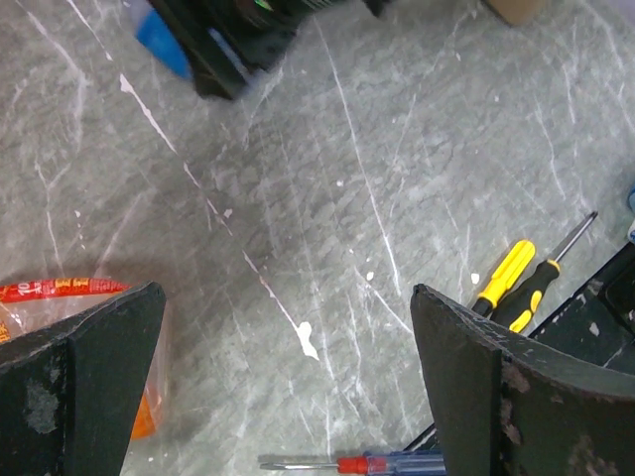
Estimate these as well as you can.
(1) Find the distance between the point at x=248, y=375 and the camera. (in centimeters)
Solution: 35.0 cm
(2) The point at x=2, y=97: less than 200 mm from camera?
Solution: No
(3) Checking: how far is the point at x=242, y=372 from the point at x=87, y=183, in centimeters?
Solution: 21.3 cm
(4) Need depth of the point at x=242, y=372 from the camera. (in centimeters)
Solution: 35.0 cm
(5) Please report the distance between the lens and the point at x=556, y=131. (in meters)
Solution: 0.497 m
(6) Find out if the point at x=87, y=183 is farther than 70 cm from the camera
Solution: No
